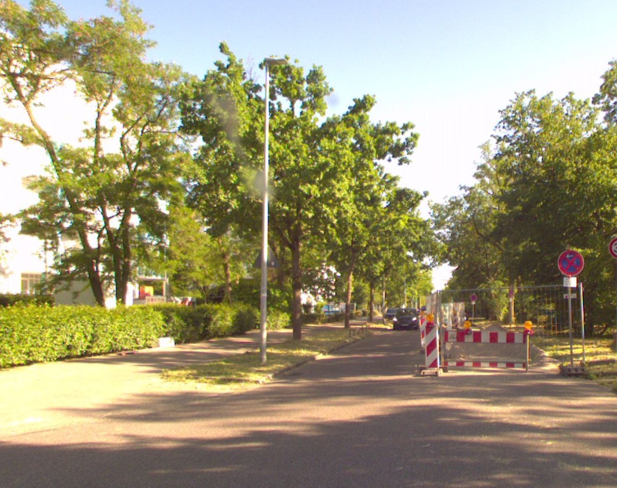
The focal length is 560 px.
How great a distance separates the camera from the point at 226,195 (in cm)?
2466

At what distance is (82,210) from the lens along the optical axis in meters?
27.9

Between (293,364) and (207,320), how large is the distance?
36.7 feet

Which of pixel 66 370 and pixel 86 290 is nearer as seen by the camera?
pixel 66 370

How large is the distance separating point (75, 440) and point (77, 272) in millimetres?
21025

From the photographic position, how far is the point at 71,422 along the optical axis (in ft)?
29.8

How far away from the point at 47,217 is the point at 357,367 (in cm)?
1737

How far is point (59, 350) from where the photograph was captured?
16.9 meters

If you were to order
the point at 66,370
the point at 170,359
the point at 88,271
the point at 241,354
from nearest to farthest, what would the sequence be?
the point at 66,370 < the point at 170,359 < the point at 241,354 < the point at 88,271

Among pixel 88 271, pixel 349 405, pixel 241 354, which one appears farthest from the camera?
pixel 88 271

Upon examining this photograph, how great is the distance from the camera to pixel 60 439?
768 centimetres

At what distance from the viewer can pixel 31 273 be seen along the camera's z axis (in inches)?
1615

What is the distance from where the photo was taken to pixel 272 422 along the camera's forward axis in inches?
314

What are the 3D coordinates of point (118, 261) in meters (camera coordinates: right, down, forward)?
(-8.26, 0.93, 27.63)

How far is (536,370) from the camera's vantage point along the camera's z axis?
501 inches

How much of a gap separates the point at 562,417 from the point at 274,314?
30.3 metres

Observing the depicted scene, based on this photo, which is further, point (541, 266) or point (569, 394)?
point (541, 266)

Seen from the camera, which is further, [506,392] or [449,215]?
[449,215]

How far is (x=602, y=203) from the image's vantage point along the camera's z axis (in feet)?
58.7

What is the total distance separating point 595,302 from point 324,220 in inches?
515

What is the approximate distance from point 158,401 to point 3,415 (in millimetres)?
2305

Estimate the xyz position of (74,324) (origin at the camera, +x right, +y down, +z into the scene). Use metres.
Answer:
(-6.36, 2.31, 17.20)

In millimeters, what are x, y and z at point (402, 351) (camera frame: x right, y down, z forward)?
(3463, 3854, 19768)
